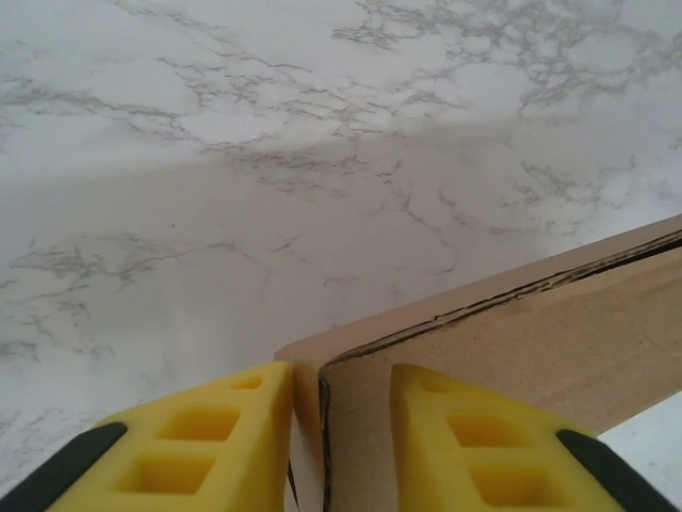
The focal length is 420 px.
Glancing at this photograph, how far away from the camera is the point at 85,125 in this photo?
292 millimetres

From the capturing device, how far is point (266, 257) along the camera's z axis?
295mm

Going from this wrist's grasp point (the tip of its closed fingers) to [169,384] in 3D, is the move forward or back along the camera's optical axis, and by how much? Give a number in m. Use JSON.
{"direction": "forward", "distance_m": 0.156}

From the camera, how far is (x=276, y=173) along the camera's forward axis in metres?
0.319

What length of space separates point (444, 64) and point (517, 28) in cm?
12.4

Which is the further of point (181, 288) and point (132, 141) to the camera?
point (132, 141)

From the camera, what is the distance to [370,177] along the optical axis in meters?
0.340

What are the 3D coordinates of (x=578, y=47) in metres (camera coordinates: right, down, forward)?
(0.276, -0.239, 0.478)

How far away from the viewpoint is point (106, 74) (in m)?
0.309

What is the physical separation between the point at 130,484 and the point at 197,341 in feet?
0.720

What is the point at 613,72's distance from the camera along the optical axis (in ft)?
1.573

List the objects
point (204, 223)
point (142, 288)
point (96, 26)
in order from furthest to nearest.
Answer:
point (96, 26)
point (204, 223)
point (142, 288)

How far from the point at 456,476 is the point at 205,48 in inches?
14.57

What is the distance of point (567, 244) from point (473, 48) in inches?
8.72

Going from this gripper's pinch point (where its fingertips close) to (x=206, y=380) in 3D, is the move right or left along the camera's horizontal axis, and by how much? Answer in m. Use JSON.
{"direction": "left", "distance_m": 0.084}

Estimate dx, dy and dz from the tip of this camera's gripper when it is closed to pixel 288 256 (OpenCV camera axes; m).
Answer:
(-0.038, -0.028, 0.204)

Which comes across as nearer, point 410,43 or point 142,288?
point 142,288

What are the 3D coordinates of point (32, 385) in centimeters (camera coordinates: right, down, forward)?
(-17.3, 7.4, 23.3)

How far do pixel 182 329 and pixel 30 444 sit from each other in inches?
3.80

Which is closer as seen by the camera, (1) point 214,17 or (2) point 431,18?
(1) point 214,17

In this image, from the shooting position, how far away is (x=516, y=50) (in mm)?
446

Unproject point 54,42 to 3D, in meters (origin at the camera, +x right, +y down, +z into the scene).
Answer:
(-0.212, -0.158, 0.307)

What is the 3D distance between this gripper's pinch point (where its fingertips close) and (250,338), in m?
0.189

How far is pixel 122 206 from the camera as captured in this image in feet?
0.917

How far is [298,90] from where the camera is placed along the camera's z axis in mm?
351

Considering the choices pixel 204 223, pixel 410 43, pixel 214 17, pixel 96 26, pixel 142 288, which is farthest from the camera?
pixel 410 43

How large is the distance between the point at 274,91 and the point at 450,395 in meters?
0.322
